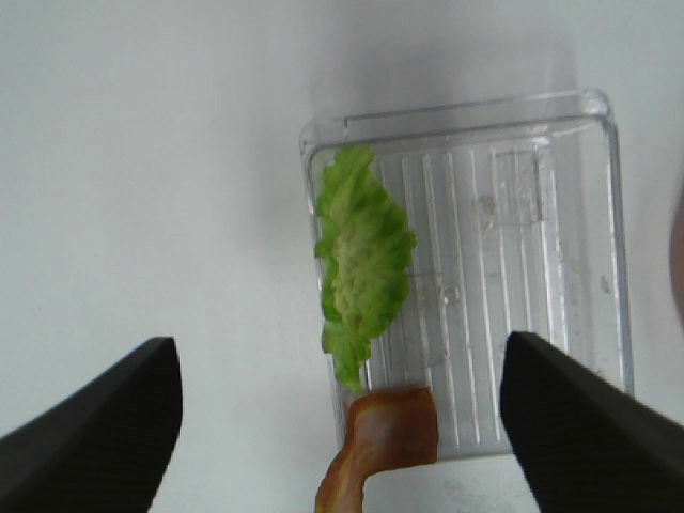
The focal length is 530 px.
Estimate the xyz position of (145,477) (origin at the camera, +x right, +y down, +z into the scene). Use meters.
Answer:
(-0.037, 0.046, 0.101)

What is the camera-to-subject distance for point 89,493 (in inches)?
3.11

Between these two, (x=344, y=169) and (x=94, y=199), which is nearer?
(x=344, y=169)

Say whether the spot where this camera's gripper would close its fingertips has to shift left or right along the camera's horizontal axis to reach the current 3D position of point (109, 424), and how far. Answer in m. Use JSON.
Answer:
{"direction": "left", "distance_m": 0.037}

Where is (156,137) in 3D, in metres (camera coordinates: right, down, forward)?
(-0.093, -0.048, 0.269)

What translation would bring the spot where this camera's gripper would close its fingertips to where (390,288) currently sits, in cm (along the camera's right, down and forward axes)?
(2.6, -0.3, 15.4)

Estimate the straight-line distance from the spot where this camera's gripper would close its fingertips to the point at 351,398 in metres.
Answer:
0.175

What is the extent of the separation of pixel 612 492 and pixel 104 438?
0.078 metres

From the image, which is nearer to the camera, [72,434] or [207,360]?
[72,434]

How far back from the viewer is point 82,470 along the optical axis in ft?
0.253

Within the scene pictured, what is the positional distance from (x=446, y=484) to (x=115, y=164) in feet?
0.805

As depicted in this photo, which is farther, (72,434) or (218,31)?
(218,31)

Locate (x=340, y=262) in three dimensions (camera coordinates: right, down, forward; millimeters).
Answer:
(0, 14, 254)

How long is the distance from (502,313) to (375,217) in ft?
0.282

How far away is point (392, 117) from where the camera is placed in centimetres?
27.0

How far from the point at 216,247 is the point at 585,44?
0.215 metres

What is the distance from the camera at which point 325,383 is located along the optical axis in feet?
0.934

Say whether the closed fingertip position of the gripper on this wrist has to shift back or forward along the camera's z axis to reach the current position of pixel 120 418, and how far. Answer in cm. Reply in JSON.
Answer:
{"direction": "back", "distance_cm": 3.1}

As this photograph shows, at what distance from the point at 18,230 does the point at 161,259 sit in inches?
2.87

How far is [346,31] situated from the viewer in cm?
26.6

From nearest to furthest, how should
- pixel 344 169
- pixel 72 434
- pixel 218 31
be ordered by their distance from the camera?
pixel 72 434 → pixel 344 169 → pixel 218 31

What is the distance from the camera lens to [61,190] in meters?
0.270

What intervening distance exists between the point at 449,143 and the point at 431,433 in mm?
153

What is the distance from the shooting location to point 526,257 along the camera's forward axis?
0.279 meters

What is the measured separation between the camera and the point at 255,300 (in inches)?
10.97

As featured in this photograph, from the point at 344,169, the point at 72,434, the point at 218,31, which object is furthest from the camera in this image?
the point at 218,31

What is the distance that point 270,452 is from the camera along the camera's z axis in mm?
288
